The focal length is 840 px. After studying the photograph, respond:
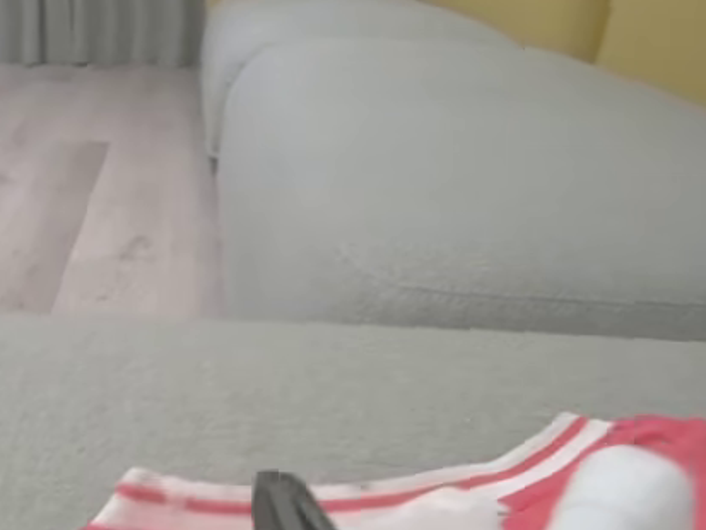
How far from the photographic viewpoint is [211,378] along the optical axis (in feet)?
1.073

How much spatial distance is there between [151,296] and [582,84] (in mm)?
646

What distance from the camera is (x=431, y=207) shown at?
26.77 inches

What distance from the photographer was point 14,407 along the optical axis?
287mm

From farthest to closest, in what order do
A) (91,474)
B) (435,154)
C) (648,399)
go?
1. (435,154)
2. (648,399)
3. (91,474)

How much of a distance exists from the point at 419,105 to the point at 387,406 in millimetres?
696

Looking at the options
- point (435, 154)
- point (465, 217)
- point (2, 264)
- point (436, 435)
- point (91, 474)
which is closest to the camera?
point (91, 474)

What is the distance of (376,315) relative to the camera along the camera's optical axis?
59.0cm

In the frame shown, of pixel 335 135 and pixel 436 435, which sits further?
pixel 335 135

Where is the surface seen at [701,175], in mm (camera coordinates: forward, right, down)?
(780, 260, -62)

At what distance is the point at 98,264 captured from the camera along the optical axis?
4.750 ft

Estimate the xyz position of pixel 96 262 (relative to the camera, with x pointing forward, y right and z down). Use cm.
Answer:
(146.2, -44.1, -1.6)

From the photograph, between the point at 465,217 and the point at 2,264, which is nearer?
the point at 465,217

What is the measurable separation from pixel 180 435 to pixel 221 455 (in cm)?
1.8

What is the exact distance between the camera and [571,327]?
0.598m

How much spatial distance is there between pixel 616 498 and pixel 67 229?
155.9cm

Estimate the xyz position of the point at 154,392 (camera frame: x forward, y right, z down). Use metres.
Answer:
(0.310, -0.072, 0.046)

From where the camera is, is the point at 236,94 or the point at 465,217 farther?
the point at 236,94

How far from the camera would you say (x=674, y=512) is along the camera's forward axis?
164 mm

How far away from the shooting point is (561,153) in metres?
0.807

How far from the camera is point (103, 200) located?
1.787 m

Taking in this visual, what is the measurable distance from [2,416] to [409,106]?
0.757m

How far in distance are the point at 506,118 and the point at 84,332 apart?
2.138ft
